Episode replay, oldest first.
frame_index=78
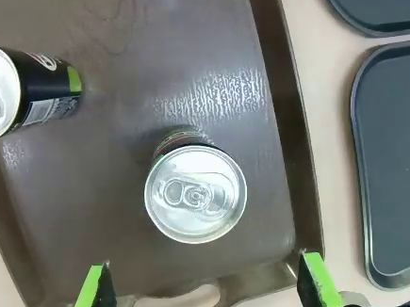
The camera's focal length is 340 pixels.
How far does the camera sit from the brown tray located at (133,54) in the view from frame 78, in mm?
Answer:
266 millimeters
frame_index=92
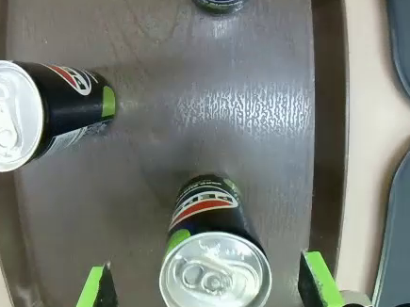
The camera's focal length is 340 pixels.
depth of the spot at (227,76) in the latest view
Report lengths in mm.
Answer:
248 millimeters
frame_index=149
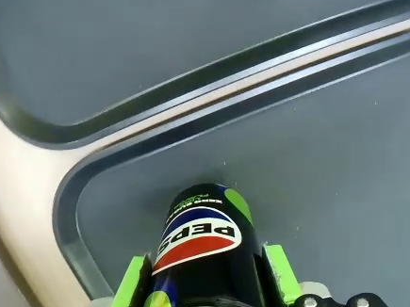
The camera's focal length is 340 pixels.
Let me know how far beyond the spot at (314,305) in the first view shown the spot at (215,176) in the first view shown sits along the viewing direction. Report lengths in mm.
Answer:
61 millimeters
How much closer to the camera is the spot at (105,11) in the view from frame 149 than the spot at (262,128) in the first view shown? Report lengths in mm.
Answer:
93 millimeters
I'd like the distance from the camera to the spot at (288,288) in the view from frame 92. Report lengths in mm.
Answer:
280 millimeters
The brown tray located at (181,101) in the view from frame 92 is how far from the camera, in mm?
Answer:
251 millimeters
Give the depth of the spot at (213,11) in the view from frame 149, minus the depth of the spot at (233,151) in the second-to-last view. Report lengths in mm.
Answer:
-66 millimeters
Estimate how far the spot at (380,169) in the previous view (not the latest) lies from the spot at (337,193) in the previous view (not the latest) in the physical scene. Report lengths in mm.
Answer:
55 millimeters
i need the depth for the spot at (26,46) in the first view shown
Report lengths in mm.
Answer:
255 millimeters
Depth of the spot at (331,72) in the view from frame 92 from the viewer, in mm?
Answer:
234 millimeters
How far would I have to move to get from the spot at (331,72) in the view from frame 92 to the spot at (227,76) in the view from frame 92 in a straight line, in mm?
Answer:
77 millimeters
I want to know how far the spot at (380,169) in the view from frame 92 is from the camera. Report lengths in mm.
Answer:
263 millimeters
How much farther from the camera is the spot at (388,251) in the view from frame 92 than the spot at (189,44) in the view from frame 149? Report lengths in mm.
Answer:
77 millimeters
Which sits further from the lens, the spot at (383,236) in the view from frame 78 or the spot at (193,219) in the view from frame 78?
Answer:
The spot at (383,236) in the view from frame 78
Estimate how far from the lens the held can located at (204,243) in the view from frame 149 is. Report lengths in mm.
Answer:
128 millimeters
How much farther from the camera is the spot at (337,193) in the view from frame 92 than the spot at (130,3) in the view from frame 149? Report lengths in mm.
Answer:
52 millimeters
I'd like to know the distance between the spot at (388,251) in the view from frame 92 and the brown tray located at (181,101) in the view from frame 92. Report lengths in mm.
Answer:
229 millimeters
